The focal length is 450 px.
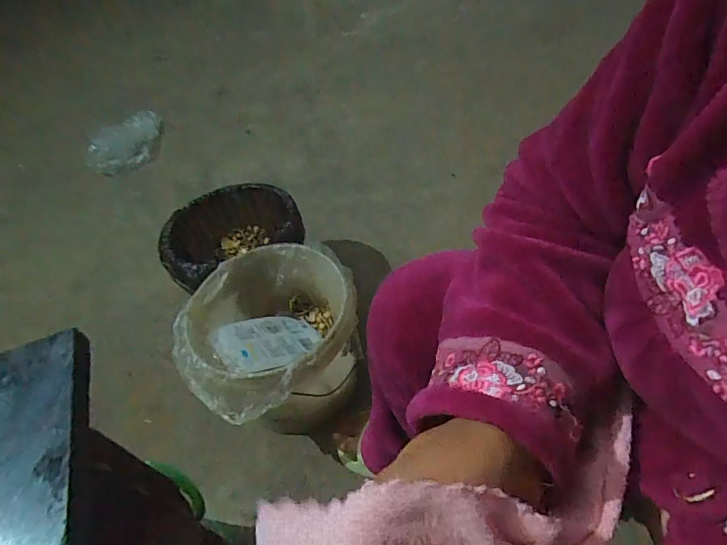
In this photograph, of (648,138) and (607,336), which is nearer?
(648,138)

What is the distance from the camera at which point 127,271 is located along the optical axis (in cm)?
118.6

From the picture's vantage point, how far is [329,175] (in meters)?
1.326

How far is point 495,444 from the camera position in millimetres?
217

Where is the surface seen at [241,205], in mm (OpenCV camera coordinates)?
(-250, -139, 940)

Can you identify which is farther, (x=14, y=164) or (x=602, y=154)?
(x=14, y=164)

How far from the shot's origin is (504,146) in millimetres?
1471

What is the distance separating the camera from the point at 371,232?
1.169 metres

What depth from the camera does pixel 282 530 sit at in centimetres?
21.1

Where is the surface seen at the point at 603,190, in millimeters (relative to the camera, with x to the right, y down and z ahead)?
(139, -47, 255)

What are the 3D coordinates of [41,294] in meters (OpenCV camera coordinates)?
(-0.818, 0.055, 1.178)

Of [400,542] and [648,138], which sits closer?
[400,542]

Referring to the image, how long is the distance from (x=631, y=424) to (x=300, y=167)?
1.184 meters

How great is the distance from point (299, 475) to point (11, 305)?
90.2 cm

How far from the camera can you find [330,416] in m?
0.807

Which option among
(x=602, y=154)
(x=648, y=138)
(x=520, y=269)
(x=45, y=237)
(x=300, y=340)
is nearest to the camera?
(x=648, y=138)

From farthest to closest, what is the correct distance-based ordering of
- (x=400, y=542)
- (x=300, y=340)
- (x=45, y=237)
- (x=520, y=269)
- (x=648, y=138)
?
(x=45, y=237)
(x=300, y=340)
(x=520, y=269)
(x=648, y=138)
(x=400, y=542)

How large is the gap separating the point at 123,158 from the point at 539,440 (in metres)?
1.548

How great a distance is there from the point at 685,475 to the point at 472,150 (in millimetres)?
1285

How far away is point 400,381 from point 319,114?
1.282m

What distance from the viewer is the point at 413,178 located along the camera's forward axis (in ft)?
4.366

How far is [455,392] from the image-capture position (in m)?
0.246

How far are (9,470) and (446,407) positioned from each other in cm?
20.5
